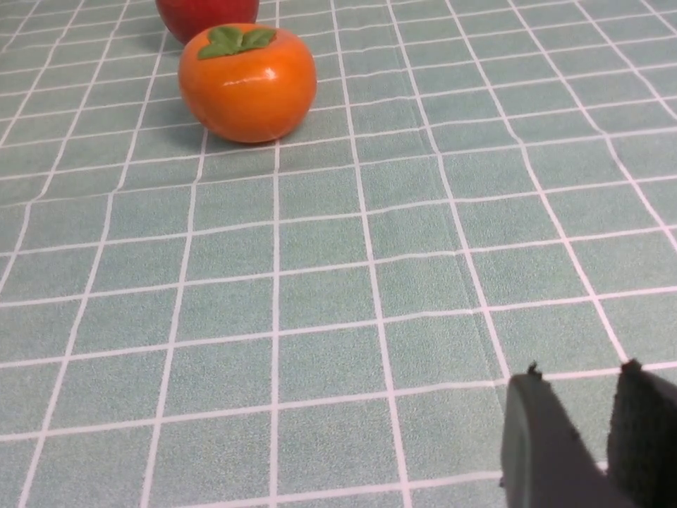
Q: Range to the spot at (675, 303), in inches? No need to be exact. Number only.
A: 11
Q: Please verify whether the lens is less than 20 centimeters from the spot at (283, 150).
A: Nope
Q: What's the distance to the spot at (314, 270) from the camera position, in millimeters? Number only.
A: 321
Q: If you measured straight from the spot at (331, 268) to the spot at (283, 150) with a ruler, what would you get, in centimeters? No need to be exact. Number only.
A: 12
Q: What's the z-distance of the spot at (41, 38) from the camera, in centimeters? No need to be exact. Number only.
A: 59
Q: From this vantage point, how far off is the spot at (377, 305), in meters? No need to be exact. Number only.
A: 0.30
